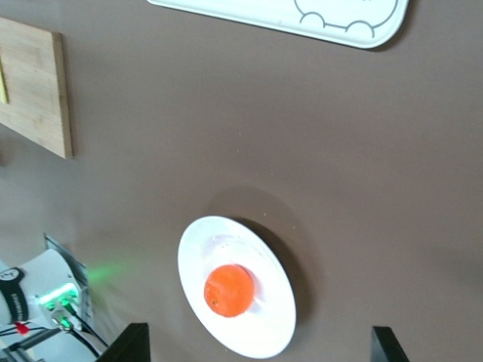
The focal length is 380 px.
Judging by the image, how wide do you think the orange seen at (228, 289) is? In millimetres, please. 71 millimetres
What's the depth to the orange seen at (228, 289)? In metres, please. 0.527 metres
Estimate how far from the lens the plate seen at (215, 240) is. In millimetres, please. 572 millimetres
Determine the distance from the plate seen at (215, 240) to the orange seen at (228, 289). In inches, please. 3.2 inches
